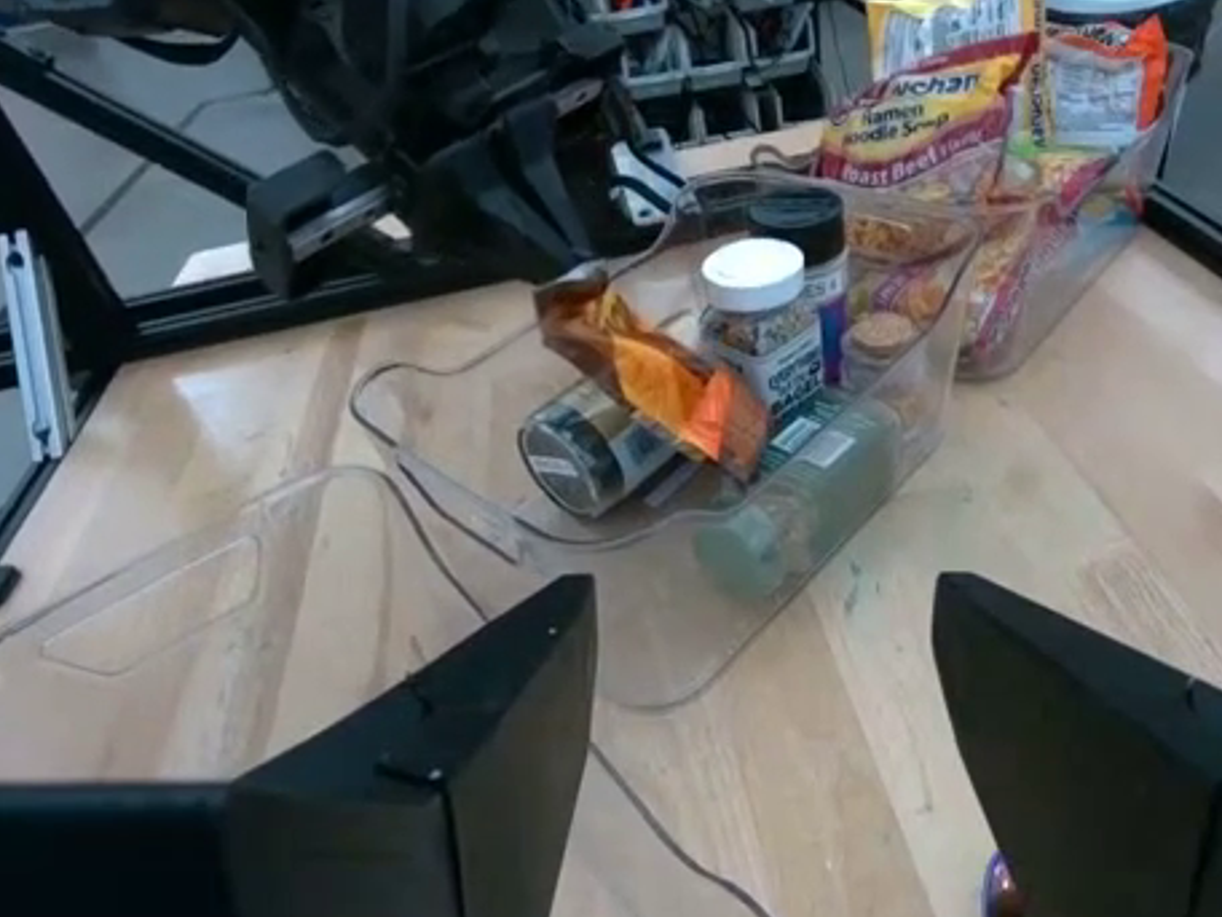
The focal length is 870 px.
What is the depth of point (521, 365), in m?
0.550
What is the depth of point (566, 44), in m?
0.339
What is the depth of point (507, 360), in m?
0.558
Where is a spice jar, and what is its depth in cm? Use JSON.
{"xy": [762, 341], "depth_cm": 37.0}
